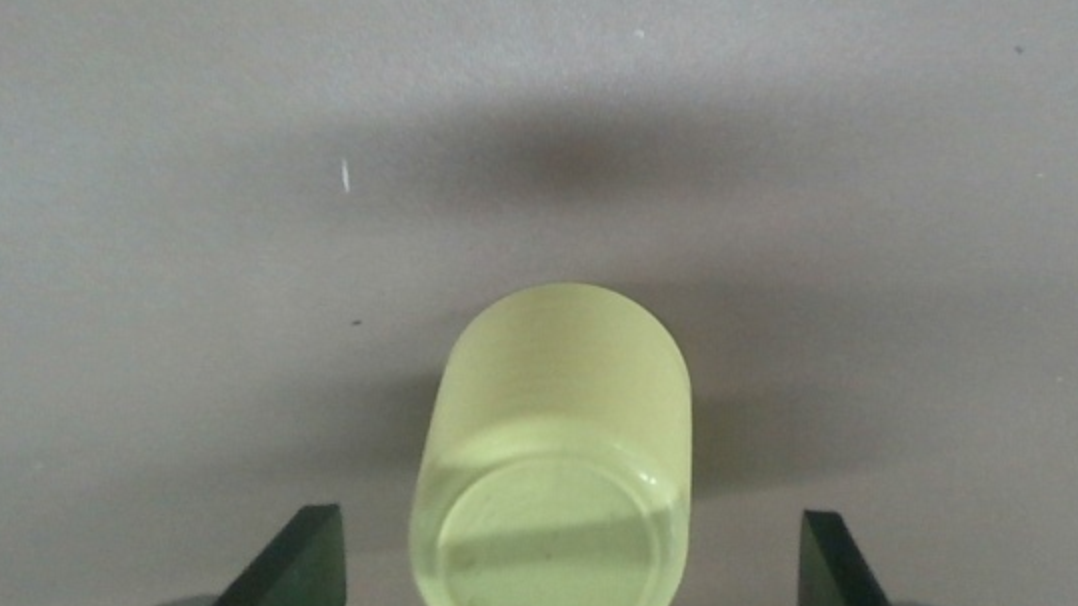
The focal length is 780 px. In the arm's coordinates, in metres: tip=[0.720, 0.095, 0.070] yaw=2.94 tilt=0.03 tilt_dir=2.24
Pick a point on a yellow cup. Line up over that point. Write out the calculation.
Yellow cup: pixel (549, 533)
Where the gripper would land: (580, 528)
Offset right in the picture ≈ -0.006 m
Offset up in the picture ≈ 0.006 m
Picture right, in the arm's axes = (cos(yaw), sin(yaw)) = (cos(2.94), sin(2.94)) = (-0.980, 0.200)
Picture up, in the arm's axes = (-sin(yaw), cos(yaw)) = (-0.200, -0.980)
Move = offset right * picture right + offset up * picture up = -0.006 * (-0.980, 0.200) + 0.006 * (-0.200, -0.980) = (0.005, -0.007) m
Goal = tip + move = (0.720, 0.095) + (0.005, -0.007) = (0.725, 0.088) m
Distance to move = sqrt(0.005^2 + (-0.007)^2) = 0.009 m
Lined up already (within 0.02 m)? 0.009 < 0.02, so yes
